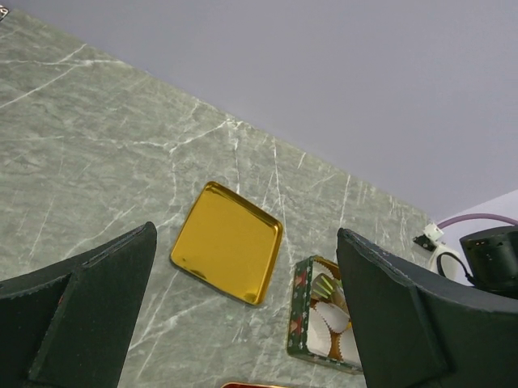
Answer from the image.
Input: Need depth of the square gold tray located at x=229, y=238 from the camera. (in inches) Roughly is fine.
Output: about 22 in
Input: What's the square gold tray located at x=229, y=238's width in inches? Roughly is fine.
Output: about 7 in
